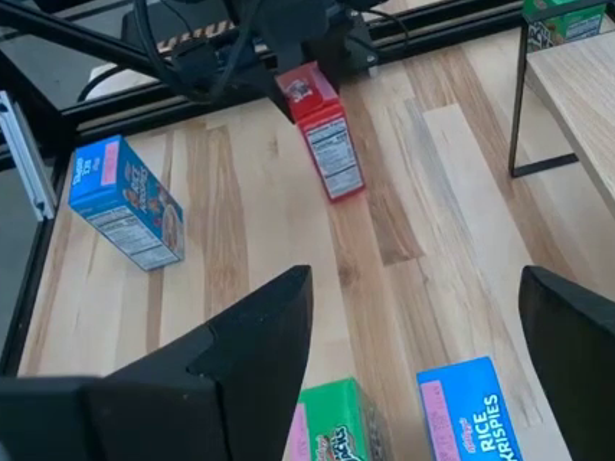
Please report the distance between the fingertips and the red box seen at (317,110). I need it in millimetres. 320 millimetres
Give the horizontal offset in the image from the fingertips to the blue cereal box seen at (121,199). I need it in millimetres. 229 millimetres left
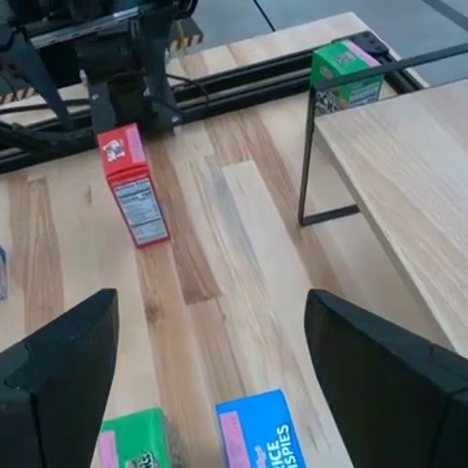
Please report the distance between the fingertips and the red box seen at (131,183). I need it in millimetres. 319 millimetres
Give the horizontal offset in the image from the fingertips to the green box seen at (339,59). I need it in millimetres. 166 millimetres right
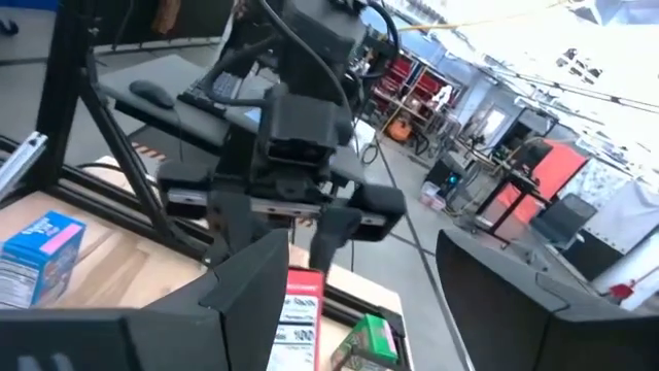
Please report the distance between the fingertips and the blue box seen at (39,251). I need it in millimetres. 410 millimetres
